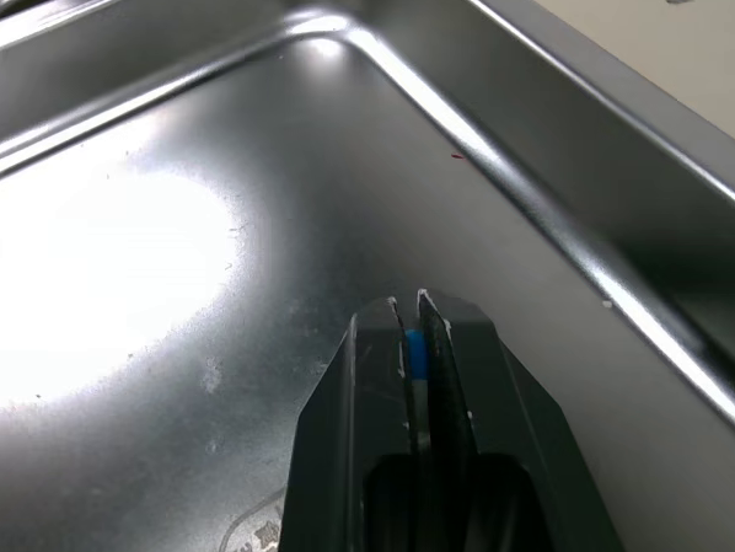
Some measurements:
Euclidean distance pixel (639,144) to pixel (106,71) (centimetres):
14.3
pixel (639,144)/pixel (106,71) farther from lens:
pixel (106,71)
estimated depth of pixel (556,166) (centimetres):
11.2
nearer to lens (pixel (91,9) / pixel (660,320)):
pixel (660,320)
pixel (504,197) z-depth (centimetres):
11.9
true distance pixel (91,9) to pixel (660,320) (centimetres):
16.4
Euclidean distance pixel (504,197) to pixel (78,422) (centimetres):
10.9
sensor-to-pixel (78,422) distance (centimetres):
9.8
